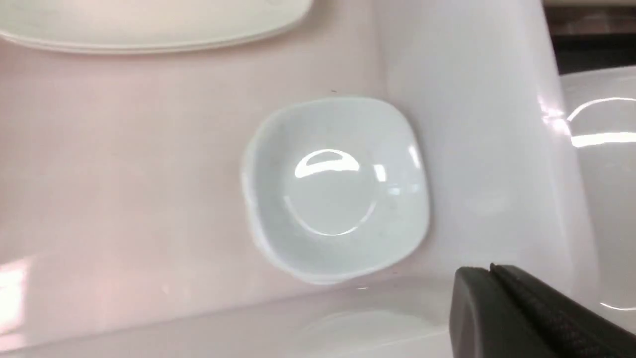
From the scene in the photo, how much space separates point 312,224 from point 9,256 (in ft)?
0.639

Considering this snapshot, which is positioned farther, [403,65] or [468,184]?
[403,65]

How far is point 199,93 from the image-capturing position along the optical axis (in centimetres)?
33.9

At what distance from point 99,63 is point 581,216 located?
327 millimetres

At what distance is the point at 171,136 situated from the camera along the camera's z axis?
32.6 centimetres

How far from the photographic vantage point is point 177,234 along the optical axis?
12.28 inches

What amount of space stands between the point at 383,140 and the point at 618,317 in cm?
26.2

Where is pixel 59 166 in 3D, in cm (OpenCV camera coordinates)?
(-17.5, -1.2, 30.4)

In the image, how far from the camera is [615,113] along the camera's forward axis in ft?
1.419

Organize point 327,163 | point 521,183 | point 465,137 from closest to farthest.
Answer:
point 521,183
point 465,137
point 327,163

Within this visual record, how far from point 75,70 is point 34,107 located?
0.038 meters

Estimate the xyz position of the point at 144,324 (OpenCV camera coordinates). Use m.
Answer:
(-0.115, 0.091, 0.295)

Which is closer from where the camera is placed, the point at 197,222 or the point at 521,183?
the point at 521,183

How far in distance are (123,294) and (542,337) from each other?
10.66 inches

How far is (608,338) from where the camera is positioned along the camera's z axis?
85mm

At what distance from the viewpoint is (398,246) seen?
1.007 feet

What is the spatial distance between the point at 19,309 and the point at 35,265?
0.090 feet

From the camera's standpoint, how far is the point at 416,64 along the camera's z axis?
0.333m

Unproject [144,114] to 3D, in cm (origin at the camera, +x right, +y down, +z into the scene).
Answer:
(-12.7, -5.1, 32.6)

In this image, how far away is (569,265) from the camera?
0.228 meters

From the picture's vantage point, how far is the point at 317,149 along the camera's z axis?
1.063 feet

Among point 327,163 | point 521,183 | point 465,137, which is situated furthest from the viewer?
point 327,163

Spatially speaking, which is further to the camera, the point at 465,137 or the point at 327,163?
the point at 327,163
